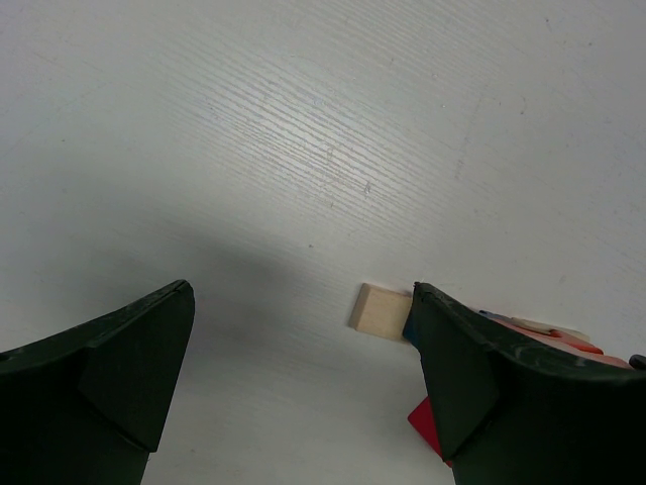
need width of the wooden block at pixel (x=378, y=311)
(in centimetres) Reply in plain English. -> About 3.5 cm across.
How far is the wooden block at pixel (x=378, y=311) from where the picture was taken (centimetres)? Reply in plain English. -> About 25.5 cm.
